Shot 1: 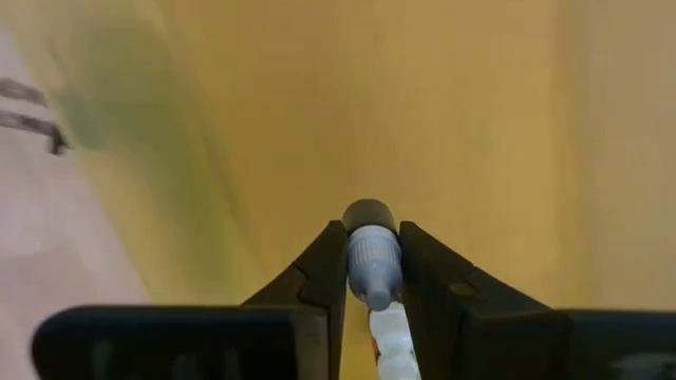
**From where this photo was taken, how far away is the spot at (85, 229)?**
15.6 centimetres

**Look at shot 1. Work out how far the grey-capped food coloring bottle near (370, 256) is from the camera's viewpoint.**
8.7 centimetres

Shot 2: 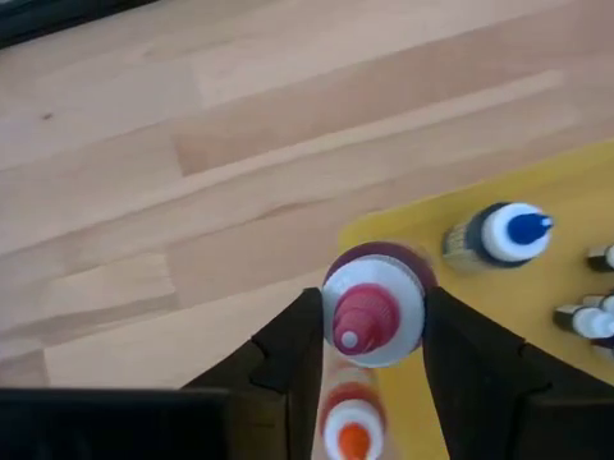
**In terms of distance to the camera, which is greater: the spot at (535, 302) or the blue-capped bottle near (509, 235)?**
The spot at (535, 302)

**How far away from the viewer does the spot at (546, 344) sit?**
27.7 centimetres

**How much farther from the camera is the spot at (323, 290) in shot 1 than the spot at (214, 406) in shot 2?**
3.2 centimetres

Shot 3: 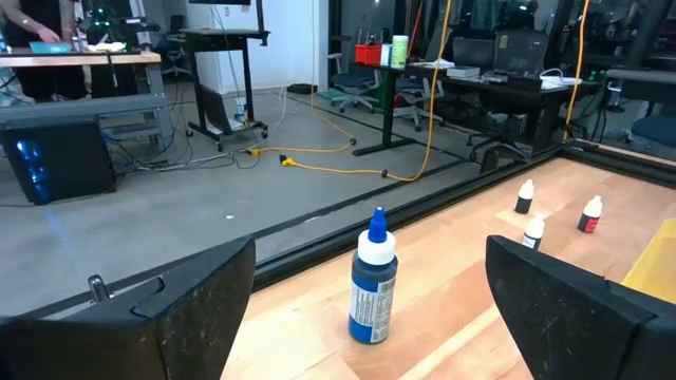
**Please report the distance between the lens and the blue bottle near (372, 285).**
25.0 centimetres

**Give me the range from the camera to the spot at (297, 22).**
441.8 centimetres

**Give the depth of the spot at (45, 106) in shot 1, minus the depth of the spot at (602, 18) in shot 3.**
-302.4 centimetres

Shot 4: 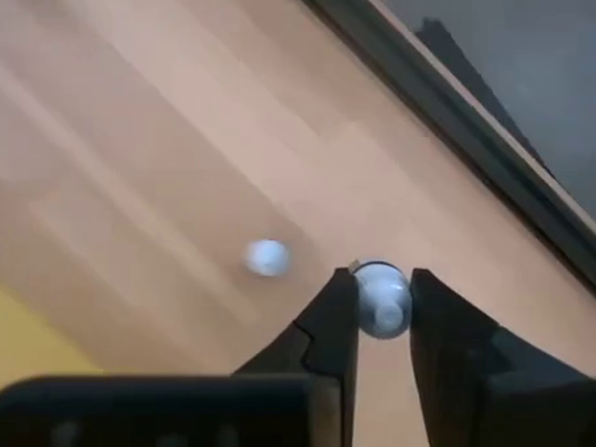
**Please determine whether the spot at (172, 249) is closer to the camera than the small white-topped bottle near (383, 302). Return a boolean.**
False

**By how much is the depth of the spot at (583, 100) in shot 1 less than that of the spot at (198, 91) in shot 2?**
16.8 centimetres

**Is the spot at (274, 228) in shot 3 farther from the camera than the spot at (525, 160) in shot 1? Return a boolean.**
True

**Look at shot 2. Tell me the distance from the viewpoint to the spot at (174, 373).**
29.2 centimetres

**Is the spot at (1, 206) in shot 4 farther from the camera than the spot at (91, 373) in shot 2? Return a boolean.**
False

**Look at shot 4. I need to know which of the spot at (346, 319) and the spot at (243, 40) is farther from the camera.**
The spot at (243, 40)

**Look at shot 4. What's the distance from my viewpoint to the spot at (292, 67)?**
24.8 centimetres

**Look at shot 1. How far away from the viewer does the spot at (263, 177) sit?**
15.3 centimetres

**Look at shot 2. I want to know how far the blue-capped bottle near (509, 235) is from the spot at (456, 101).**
15.0 centimetres

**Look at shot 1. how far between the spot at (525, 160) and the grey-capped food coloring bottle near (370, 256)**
10.9 centimetres

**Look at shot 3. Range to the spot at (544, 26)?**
320.7 centimetres

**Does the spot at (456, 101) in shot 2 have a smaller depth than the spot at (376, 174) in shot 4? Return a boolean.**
False

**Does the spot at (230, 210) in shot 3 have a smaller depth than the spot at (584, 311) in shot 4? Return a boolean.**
False

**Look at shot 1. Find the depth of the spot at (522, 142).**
15.4 centimetres

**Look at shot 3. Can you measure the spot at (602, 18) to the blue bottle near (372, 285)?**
415.6 centimetres

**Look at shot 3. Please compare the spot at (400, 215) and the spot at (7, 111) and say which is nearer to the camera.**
The spot at (400, 215)

